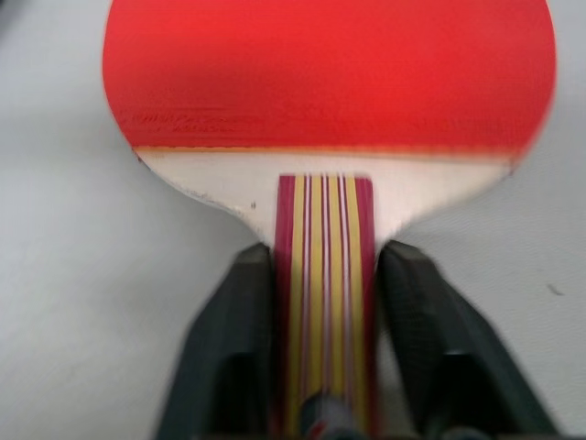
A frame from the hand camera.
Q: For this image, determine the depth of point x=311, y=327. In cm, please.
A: 7.8 centimeters.
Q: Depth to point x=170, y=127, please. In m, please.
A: 0.104 meters.
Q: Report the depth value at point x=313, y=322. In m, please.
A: 0.079 meters.
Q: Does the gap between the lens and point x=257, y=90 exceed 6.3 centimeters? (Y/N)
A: Y.
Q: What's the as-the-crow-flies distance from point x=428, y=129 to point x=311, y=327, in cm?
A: 6.4 centimeters.
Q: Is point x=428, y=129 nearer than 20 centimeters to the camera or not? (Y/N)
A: Y.
